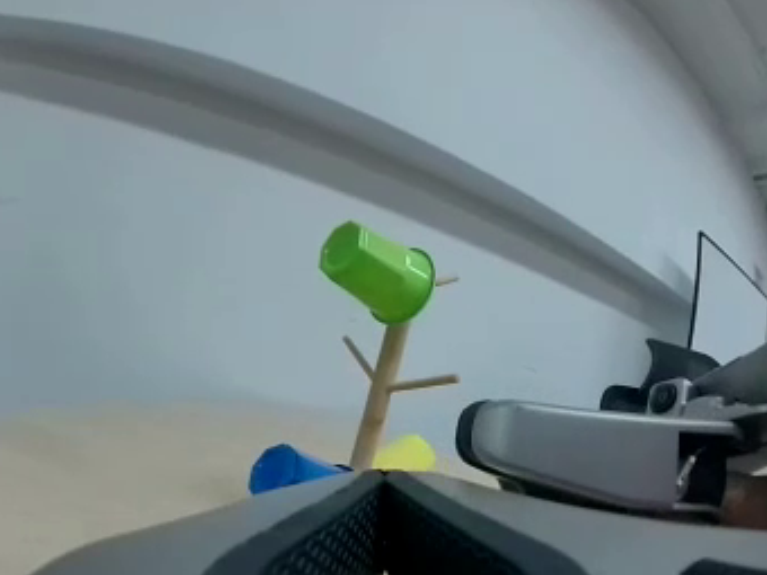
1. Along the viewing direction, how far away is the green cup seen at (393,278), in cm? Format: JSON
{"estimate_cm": 25.9}
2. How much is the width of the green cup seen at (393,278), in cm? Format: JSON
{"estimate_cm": 5.3}
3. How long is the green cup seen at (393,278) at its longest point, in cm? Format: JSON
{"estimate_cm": 9.2}
